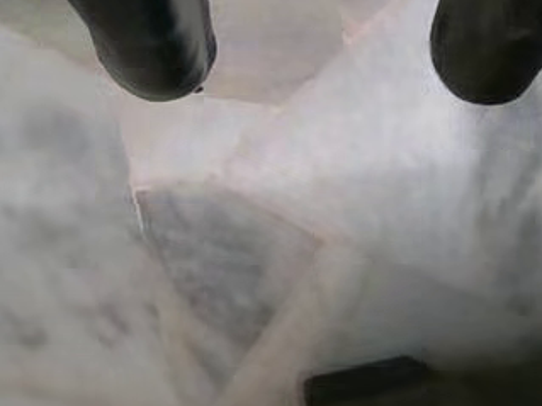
For pixel (223, 97) and pixel (507, 51), whose distance to the camera is larger? Answer: Between pixel (223, 97) and pixel (507, 51), the greater distance from the camera belongs to pixel (223, 97).
How far away does pixel (303, 214) sit from the point where this was shot? Answer: Pixel (303, 214) sits 66.5 cm from the camera.
Where along the depth axis is pixel (388, 250), counting from the camera? Answer: Relative to the camera, pixel (388, 250) sits at a depth of 69.0 cm.
Please estimate how far pixel (303, 214) lies from pixel (123, 150). Answer: Measured in 3D, the distance from pixel (303, 214) to pixel (123, 150) is 18.2 cm.
Guess how far pixel (123, 150) is from the lens. Answer: From the viewpoint of this photo, pixel (123, 150) is 62.5 cm away.
how far apart pixel (507, 51) and pixel (362, 99) Answer: Pixel (507, 51) and pixel (362, 99) sit about 56.6 cm from each other.
what is distance of pixel (362, 99) to the camera Answer: Pixel (362, 99) lies at roughly 63.9 cm from the camera.
Estimate the camera's range to pixel (213, 360). Answer: From the lens, pixel (213, 360) is about 69.6 cm away.
